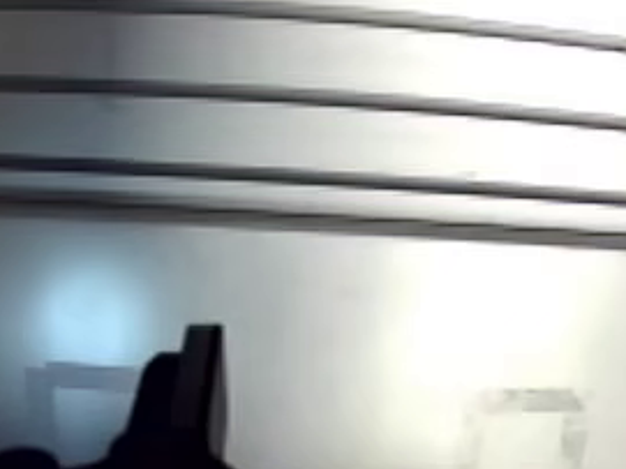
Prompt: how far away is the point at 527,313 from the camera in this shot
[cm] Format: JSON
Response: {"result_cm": 56.9}

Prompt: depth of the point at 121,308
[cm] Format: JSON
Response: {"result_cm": 55.2}

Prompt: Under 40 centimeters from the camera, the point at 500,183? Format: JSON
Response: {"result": false}

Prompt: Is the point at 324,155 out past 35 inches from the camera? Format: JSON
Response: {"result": false}

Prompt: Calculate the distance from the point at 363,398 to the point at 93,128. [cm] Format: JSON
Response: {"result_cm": 25.0}

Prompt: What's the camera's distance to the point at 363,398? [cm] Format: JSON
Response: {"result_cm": 59.0}

